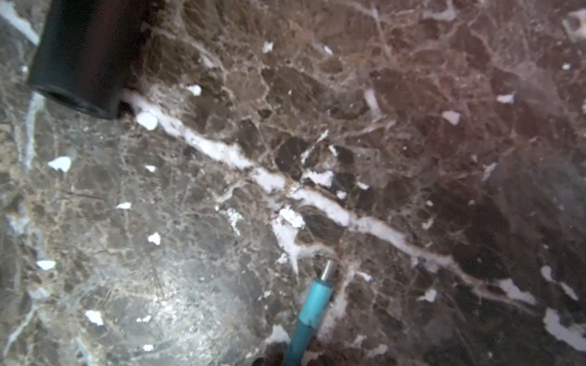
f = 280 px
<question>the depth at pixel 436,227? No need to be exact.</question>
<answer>about 10 centimeters</answer>
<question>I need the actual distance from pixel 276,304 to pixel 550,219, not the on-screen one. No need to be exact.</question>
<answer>about 10 centimeters</answer>
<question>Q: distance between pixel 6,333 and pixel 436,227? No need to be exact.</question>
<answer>about 16 centimeters</answer>
